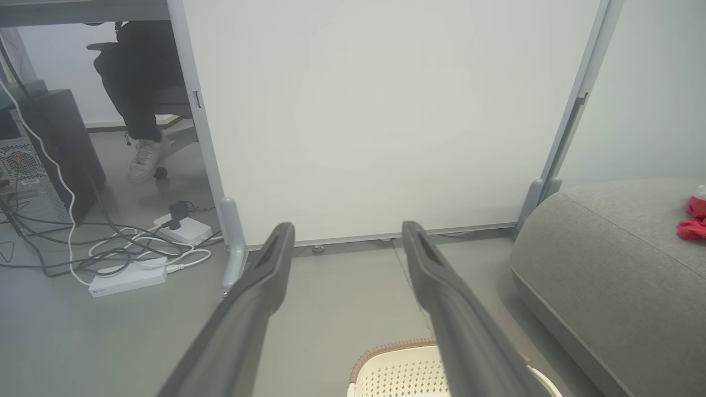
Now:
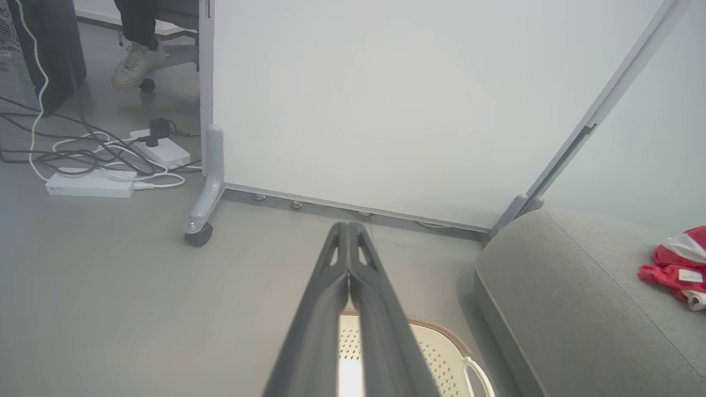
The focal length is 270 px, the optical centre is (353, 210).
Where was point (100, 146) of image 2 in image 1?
[129, 242]
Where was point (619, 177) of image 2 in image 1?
[630, 135]
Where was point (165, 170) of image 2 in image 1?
[192, 247]
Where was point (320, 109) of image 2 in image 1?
[316, 156]
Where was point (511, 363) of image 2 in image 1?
[577, 359]
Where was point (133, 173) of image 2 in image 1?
[164, 258]
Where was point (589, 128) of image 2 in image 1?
[581, 98]
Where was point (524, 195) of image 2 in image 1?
[539, 180]
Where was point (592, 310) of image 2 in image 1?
[641, 284]
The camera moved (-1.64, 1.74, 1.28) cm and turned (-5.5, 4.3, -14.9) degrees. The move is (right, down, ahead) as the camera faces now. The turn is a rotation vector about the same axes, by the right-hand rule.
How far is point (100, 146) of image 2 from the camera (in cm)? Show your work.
Same point in image 1: (129, 242)
Lens distortion: too large to triangulate
Estimated depth ≈ 82.5 cm
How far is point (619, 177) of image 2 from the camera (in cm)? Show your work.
Same point in image 1: (630, 135)
Lens distortion: too large to triangulate
Estimated depth ≈ 87.2 cm
